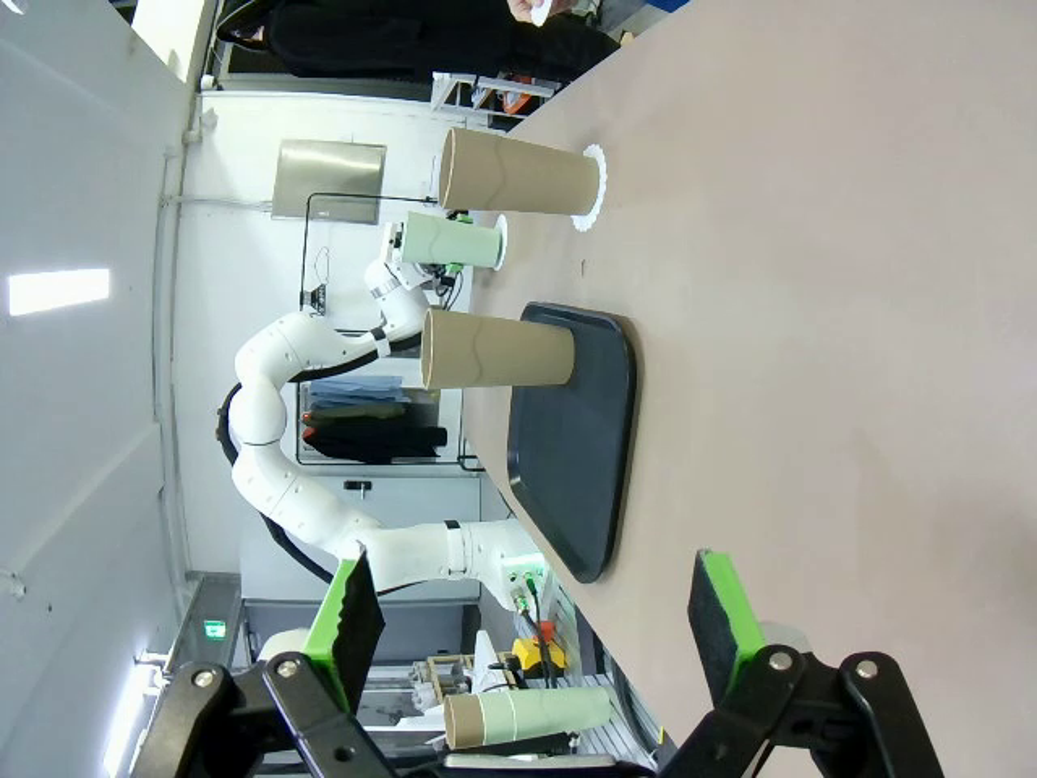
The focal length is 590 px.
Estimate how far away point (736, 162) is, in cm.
36.0
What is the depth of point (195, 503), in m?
4.08
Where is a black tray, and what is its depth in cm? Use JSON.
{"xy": [567, 430], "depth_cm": 63.8}
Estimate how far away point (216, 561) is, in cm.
422.7
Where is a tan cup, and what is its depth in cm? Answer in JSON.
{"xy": [488, 170], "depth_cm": 53.3}
